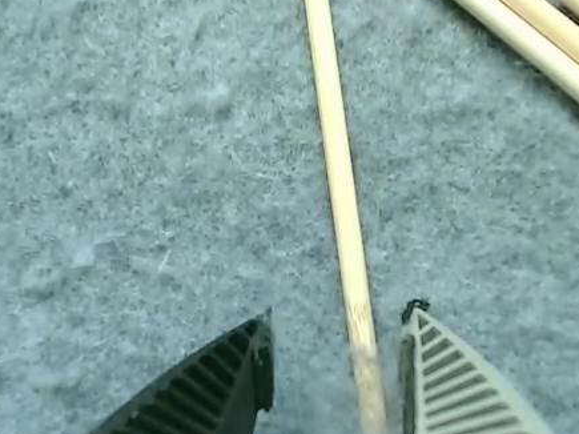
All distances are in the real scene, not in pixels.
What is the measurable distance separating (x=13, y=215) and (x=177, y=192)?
4.2 cm

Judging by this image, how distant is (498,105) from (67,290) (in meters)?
0.110

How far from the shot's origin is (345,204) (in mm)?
137

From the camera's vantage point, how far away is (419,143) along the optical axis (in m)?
0.137

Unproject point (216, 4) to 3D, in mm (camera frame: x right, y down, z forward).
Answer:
(-18, -51, 148)

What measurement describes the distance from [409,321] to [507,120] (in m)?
0.050

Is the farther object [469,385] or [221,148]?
[221,148]

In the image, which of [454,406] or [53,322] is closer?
[454,406]

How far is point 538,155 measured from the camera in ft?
0.437

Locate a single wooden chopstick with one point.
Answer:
(337, 187)

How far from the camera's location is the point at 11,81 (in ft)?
0.507

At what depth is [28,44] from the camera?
155 millimetres

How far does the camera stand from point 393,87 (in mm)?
140

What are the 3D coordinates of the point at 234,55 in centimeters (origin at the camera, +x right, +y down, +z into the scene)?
(-1.3, -3.9, 14.6)

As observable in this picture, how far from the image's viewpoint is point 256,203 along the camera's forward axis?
14.1cm

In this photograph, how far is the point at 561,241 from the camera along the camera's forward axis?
0.427ft

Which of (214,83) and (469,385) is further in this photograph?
(214,83)

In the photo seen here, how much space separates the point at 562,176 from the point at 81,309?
11.4 cm
